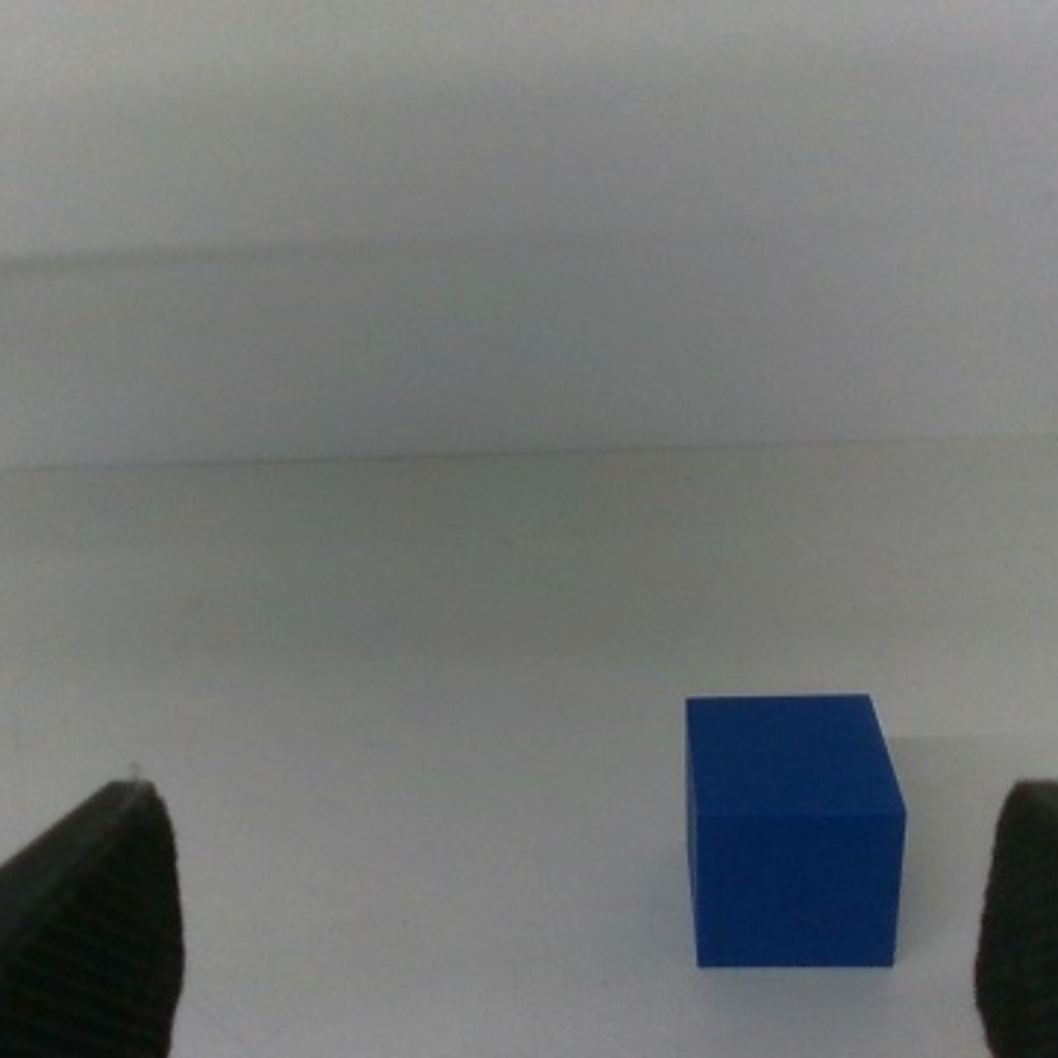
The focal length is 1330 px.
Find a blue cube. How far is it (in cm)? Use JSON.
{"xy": [792, 824], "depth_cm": 32.0}
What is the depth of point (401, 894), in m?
0.381
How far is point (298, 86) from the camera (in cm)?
58.7
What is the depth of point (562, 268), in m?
0.619
